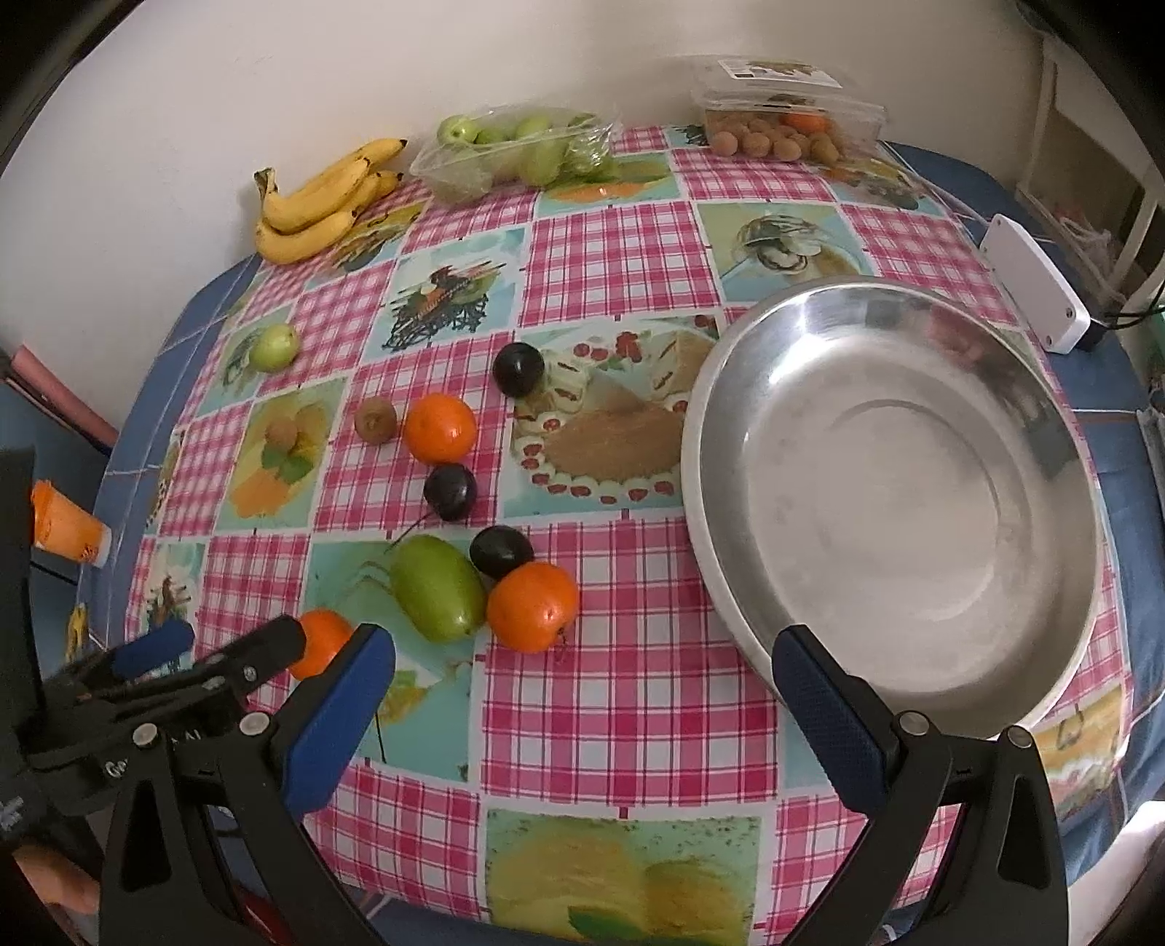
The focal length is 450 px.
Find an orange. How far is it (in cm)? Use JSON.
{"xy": [531, 602], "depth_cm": 15.7}
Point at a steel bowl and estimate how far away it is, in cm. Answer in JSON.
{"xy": [887, 484], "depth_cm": 17.3}
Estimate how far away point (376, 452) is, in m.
0.24
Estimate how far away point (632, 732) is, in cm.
15.8
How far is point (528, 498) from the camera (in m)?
0.21
